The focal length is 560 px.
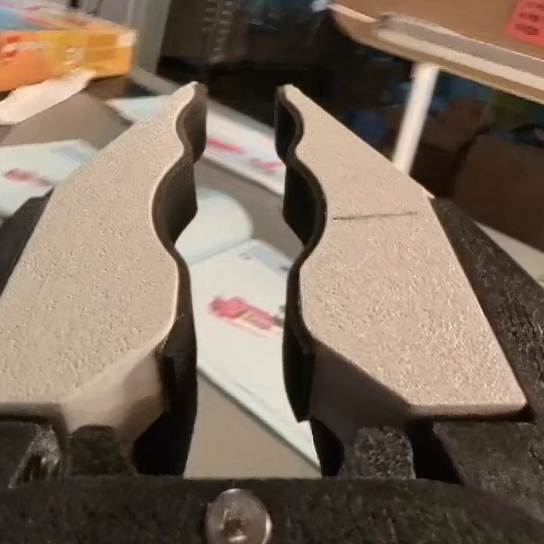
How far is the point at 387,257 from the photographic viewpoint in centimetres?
8.6

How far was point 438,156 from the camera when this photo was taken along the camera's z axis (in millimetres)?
2975

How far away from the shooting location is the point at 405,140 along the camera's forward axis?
1.485 feet

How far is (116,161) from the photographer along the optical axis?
101mm

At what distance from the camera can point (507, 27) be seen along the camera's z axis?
14.02 inches
